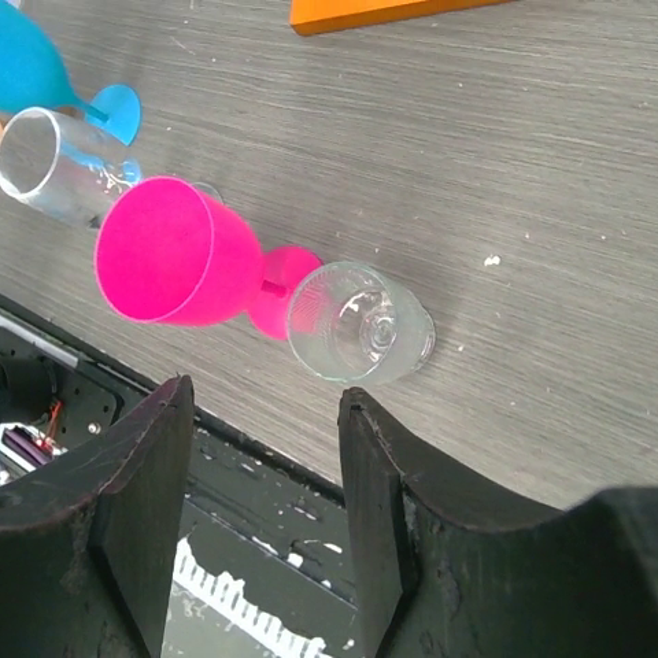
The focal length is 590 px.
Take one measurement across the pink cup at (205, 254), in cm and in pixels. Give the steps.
Actual span ≈ 7.1 cm
Endpoints: (172, 324), (228, 208)
Span in pixels = √((228 - 172)² + (324 - 208)²) = 129 px
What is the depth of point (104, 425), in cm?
53.5
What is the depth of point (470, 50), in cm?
42.1
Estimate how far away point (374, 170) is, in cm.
44.8
